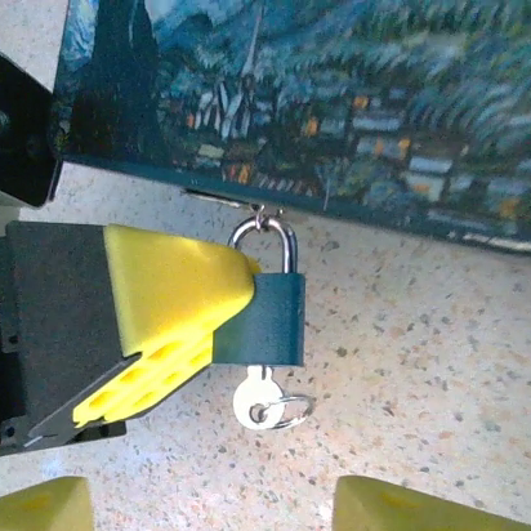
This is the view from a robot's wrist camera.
What two moves in the plane at right angles to the fingers would put the TCP in line with the padlock in millimeters?
Answer:
right by 15 millimeters, then up by 12 millimeters
What two moves in the plane at right angles to the fingers would put the TCP in line with the box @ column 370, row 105 in millimeters?
Answer:
right by 26 millimeters, then up by 67 millimeters
How far apart are the fingertips and the key in millimeters?
Answer:
49 millimeters
From the fingertips, how far forward (along the gripper axis) is the padlock in millimeters?
Answer:
49 millimeters
How far forward, along the gripper's axis, is the box from the tips of the jaws in millimeters?
Answer:
21 millimeters
